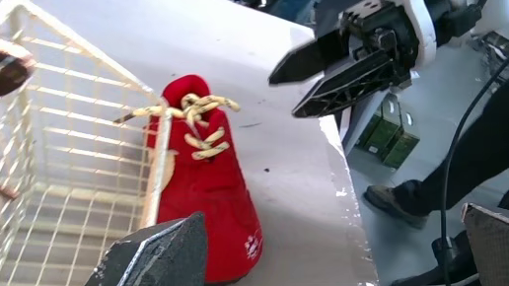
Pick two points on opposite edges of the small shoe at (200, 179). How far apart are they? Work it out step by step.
Physical size ≈ 14.7 cm
Endpoints: (181, 77), (221, 285)
Apparent size = √((221 − 181)² + (285 − 77)²) = 212 px
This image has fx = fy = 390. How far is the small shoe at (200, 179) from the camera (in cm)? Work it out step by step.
Depth = focal length × physical size ÷ apparent size = 390 × 14.7 ÷ 212 = 27.0 cm
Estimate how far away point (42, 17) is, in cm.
15.9
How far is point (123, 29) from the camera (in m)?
0.419
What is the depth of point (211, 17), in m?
0.525
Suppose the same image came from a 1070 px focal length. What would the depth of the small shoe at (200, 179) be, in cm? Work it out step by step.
Depth = focal length × physical size ÷ apparent size = 1070 × 14.7 ÷ 212 = 74.2 cm
